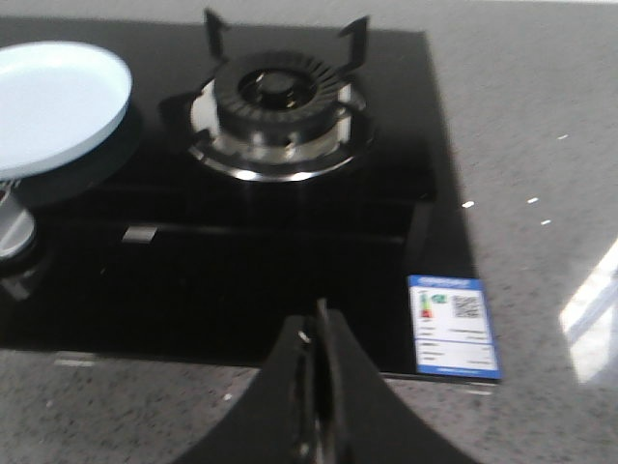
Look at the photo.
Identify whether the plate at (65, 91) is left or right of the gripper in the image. left
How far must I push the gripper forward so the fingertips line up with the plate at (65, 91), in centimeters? 35.2
